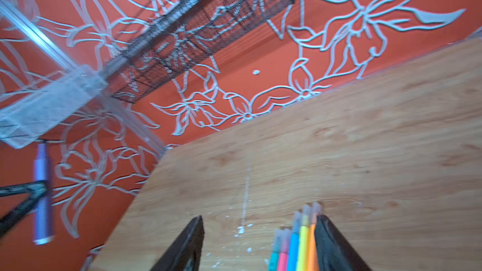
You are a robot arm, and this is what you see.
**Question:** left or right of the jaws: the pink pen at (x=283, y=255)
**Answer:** Easy: right.

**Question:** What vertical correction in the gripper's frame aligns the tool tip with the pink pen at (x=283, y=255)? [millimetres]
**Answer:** You'd move 233 millimetres down.

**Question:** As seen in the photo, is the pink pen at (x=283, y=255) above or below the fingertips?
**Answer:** In the photo, the pink pen at (x=283, y=255) is below the fingertips.

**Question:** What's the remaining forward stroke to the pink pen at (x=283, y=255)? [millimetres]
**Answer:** Close to 114 millimetres.

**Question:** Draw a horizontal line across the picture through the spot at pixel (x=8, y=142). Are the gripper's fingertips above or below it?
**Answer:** The gripper's fingertips appear below the spot at pixel (x=8, y=142) in the picture.

